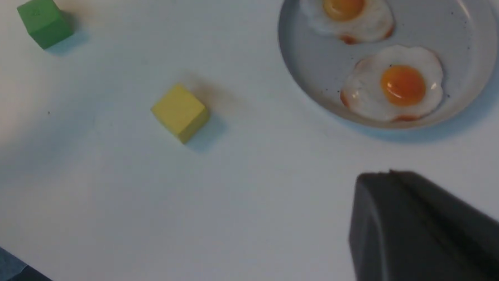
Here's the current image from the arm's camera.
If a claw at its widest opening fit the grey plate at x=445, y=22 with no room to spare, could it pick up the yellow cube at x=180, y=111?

Yes

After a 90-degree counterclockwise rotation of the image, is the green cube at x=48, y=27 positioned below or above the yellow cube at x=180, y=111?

Below

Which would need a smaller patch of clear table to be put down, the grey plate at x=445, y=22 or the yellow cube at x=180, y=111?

The yellow cube

